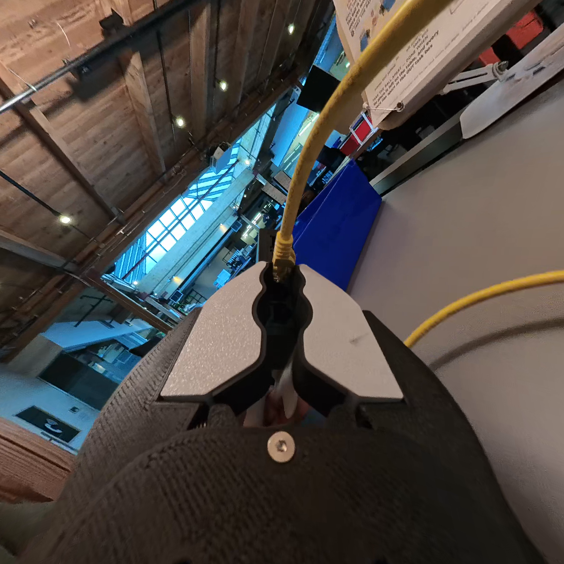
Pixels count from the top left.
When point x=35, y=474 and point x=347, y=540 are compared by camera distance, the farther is point x=35, y=474.
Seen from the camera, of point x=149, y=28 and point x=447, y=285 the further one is point x=149, y=28.
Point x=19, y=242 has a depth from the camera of 3046 mm.
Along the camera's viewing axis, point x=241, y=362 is 73 mm out.
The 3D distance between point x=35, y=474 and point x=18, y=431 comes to 140 mm.
